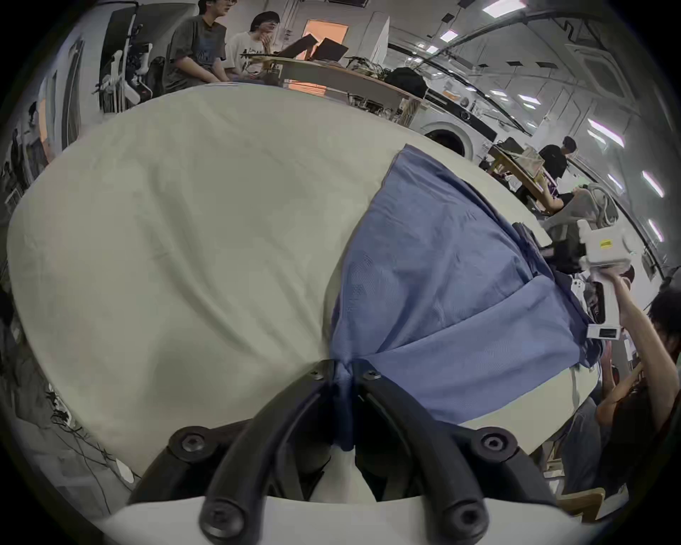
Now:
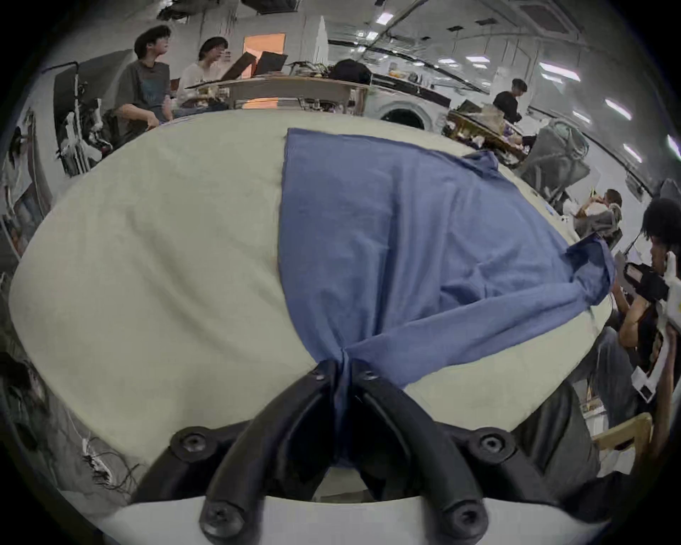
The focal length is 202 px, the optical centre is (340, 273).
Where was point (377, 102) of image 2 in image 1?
[425, 117]
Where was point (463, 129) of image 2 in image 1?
[499, 164]
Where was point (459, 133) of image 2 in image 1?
[495, 169]
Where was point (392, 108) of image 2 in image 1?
[439, 127]
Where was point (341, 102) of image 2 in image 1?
[388, 108]
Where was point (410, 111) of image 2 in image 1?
[455, 135]
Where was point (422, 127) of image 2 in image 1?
[463, 154]
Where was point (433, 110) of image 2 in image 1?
[478, 140]
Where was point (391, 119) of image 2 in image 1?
[434, 138]
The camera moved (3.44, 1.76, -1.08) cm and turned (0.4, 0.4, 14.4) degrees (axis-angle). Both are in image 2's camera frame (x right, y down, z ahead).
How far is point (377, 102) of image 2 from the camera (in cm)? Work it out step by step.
Match in image 1: (425, 117)
Lens distortion: too large to triangulate
Depth by eye: about 98.0 cm
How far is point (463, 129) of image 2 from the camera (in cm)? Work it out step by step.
Match in image 1: (499, 164)
Lens distortion: too large to triangulate
Depth by eye: about 107.9 cm
